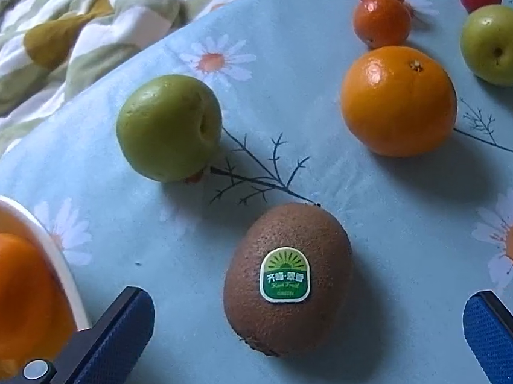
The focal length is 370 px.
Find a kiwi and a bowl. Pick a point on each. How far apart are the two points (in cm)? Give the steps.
Kiwi: at (288, 278), depth ≈ 13.1 cm
Bowl: at (58, 261), depth ≈ 13.0 cm
Gap in the image plane ≈ 10.0 cm
Depth gap = 13.1 - 13.0 = 0.1 cm
Straight-line distance = √(gap in the image plane² + depth gap²) = √(10.0² + 0.1²) = 10.0 cm
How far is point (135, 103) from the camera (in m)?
0.152
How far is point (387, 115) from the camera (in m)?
0.162
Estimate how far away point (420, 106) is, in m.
0.159
